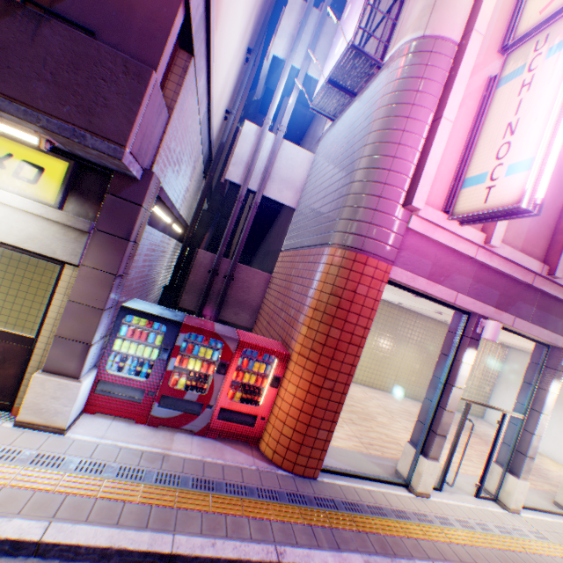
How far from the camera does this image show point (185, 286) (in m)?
10.1

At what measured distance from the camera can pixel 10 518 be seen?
120 inches

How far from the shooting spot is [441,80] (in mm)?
5547

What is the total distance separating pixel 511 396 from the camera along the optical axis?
15.3 meters

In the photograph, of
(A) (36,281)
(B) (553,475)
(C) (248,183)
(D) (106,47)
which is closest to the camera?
(D) (106,47)

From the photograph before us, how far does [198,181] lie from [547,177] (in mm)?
9589

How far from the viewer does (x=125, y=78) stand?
11.6ft

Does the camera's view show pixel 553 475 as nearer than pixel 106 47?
No

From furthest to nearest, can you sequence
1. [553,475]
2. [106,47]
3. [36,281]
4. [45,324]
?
1. [553,475]
2. [36,281]
3. [45,324]
4. [106,47]

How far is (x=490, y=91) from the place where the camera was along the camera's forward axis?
5.79 meters

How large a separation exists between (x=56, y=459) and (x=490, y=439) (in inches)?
627

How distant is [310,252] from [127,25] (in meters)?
4.97

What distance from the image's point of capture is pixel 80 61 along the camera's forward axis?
11.1 feet

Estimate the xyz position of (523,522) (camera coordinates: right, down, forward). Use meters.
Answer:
(5.76, 5.72, 6.70)

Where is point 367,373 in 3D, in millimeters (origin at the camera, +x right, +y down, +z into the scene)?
(4342, 4654, 14250)

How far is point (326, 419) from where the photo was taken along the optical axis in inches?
216

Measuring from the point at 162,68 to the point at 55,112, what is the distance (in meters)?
1.46

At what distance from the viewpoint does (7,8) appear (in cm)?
319

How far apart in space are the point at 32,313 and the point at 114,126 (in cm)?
590

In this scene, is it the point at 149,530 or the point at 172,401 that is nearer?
the point at 149,530

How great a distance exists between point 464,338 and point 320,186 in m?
5.30

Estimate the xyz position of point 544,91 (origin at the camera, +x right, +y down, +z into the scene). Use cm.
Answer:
(411, -296, 439)

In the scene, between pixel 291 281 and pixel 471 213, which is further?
pixel 291 281
